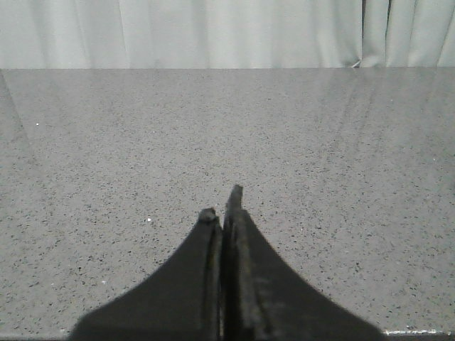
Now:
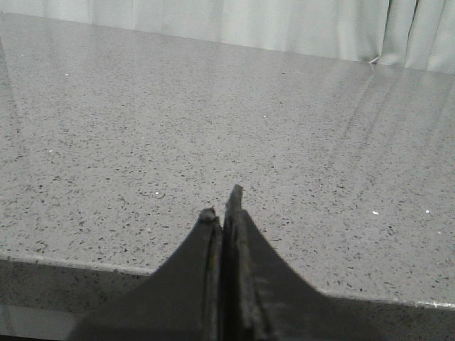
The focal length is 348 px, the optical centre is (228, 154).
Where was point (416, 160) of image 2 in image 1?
[386, 184]
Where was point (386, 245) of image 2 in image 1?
[354, 281]
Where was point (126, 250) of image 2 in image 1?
hidden
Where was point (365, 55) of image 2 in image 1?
[347, 60]
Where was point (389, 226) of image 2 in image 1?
[358, 262]
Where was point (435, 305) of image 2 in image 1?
[389, 332]
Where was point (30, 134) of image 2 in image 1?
[61, 214]
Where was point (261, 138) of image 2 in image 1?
[251, 183]
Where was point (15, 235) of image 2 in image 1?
[69, 317]
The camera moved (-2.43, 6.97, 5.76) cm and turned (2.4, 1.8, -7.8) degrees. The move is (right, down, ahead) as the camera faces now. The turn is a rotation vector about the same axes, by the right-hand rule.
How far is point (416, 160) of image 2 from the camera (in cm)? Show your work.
Same point in image 1: (386, 184)
Lens distortion: small
Without the rotation = (386, 184) rotated by (-2.4, -1.8, 7.8) degrees = (367, 219)
Parallax in y = 219 - 160 = 59 px
Pixels from centre = 219 - 154 = 65 px
Depth = (focal length · move down - pixels from centre · move ahead) / parallax = (348 · 6.97 - 65 · 5.76) / 59 = (2425.56 - 374.4) / 59 = 2051.16 / 59 = 34.8 cm
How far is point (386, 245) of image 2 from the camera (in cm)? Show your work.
Same point in image 1: (354, 281)
Lens distortion: small
Without the rotation = (354, 281) rotated by (-2.4, -1.8, 7.8) degrees = (324, 312)
Parallax in y = 312 - 245 = 67 px
Pixels from centre = 312 - 154 = 158 px
Depth = (focal length · move down - pixels from centre · move ahead) / parallax = (348 · 6.97 - 158 · 5.76) / 67 = (2425.56 - 910.08) / 67 = 1515.48 / 67 = 22.6 cm
